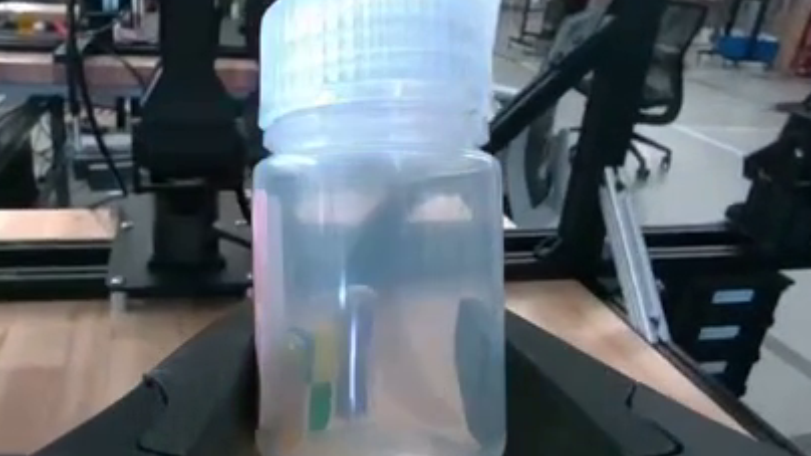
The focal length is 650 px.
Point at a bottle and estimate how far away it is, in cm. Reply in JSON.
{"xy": [376, 181], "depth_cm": 7.9}
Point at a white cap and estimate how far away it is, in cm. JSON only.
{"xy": [370, 35], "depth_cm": 8.2}
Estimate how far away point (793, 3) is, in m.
5.073
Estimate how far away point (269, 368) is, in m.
0.084
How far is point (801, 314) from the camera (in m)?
2.393
